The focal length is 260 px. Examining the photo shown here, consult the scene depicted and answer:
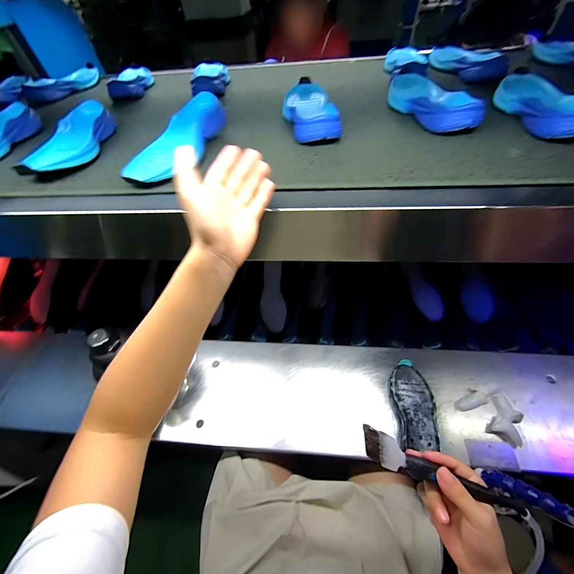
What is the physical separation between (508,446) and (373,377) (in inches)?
10.56

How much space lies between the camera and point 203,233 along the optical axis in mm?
239

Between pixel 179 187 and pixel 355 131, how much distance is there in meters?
0.38

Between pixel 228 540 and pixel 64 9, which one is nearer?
pixel 228 540

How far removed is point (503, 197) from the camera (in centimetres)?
31.6

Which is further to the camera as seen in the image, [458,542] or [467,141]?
[467,141]

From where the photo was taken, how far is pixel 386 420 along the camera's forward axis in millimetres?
553

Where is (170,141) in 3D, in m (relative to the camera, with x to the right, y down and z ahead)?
(-0.199, -0.250, 0.443)

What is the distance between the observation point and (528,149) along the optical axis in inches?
15.44

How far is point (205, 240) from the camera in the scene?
0.786ft

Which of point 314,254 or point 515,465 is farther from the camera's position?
point 314,254

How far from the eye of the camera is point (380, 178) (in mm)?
369

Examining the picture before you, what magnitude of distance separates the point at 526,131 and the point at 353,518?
0.72 metres

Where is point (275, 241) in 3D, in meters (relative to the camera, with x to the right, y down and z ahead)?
(-0.037, -0.144, 0.828)

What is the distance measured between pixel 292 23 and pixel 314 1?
11.3 cm

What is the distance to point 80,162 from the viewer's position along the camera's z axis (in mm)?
454

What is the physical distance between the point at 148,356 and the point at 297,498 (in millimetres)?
404

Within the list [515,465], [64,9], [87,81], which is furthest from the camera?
[64,9]

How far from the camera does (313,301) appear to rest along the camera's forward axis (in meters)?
0.72

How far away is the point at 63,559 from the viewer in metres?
0.15

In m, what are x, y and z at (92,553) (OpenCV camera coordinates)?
(-0.123, 0.168, 0.163)

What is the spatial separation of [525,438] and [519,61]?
95.9cm

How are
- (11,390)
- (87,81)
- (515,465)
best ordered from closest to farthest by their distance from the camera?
(515,465)
(11,390)
(87,81)
